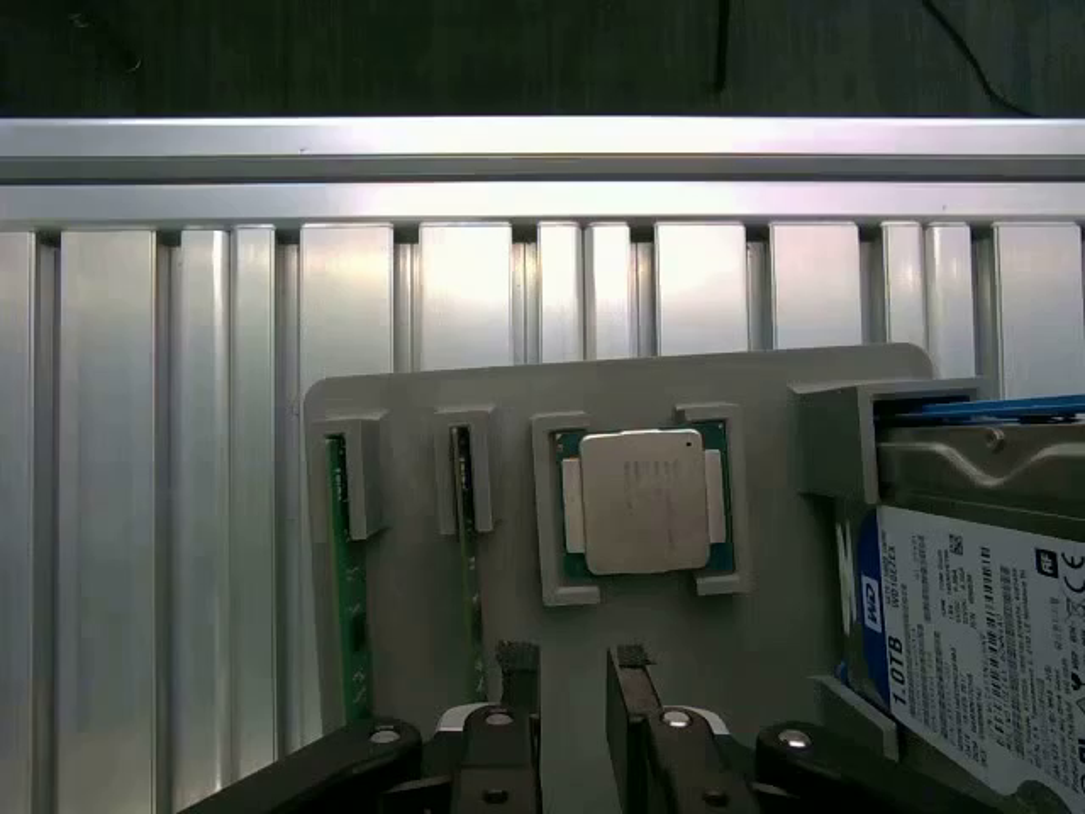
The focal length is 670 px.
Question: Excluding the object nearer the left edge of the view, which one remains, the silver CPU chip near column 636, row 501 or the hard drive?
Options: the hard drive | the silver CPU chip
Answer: the hard drive

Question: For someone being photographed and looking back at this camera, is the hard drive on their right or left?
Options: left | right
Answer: left

